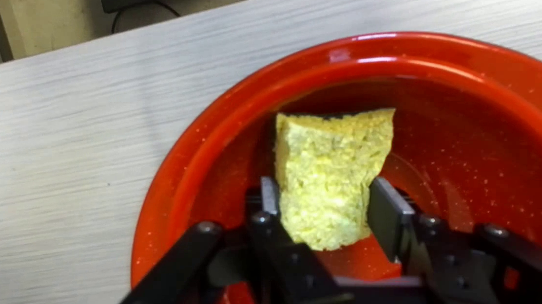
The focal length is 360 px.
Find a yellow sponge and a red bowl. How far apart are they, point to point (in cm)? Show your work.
Yellow sponge: at (333, 150), depth ≈ 15.1 cm
Red bowl: at (476, 161), depth ≈ 16.6 cm
Difference in the image plane ≈ 7.0 cm
Depth difference = 16.6 - 15.1 = 1.5 cm
Total distance = √(difference in the image plane² + depth difference²) = √(7.0² + 1.5²) = 7.2 cm
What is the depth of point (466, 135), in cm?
16.3
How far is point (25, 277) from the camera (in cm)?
22.7
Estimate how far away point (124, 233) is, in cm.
21.1
